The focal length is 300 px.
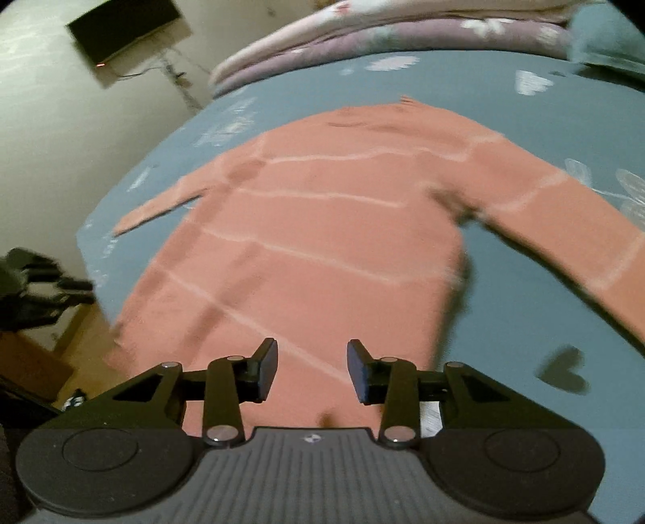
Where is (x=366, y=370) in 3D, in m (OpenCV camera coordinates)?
(0.019, 0.032, 0.098)

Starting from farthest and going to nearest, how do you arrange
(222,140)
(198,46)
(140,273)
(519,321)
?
1. (198,46)
2. (222,140)
3. (140,273)
4. (519,321)

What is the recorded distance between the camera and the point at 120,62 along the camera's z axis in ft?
4.070

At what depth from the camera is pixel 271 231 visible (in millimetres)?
349

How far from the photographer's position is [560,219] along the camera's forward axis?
0.186 meters

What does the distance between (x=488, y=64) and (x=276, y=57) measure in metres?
0.841

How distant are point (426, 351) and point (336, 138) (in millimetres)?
362

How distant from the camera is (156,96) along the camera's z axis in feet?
5.032

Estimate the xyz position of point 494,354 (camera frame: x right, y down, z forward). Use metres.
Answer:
(0.123, 0.053, 0.172)

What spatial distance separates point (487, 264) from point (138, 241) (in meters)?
0.608

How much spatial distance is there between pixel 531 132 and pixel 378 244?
275 mm

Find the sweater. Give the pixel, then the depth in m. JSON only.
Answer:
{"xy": [322, 225], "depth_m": 0.315}

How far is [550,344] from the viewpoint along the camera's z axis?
154mm

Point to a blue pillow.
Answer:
(605, 40)

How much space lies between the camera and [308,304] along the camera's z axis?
0.260 meters

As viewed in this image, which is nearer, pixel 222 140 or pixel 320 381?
pixel 320 381

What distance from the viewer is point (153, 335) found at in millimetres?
332

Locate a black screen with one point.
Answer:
(120, 28)

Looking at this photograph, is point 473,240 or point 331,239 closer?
point 473,240

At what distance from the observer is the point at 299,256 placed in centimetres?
30.1
